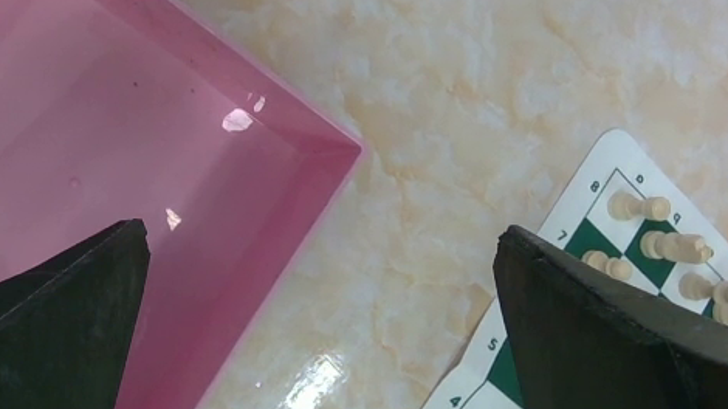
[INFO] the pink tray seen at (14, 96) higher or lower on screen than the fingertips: higher
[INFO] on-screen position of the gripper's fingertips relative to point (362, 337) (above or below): above
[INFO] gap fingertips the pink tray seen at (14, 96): 175 mm
